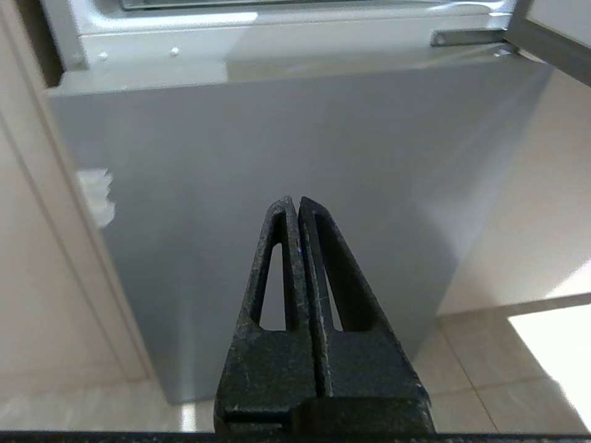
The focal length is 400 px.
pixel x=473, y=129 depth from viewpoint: 52.2cm
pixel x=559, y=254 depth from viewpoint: 91.1cm
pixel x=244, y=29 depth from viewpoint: 44.0cm
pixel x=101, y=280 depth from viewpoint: 66.1cm
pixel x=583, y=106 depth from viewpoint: 63.8cm
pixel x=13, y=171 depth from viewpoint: 49.8cm
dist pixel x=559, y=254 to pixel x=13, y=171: 103.9cm
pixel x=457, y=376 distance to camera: 97.2cm
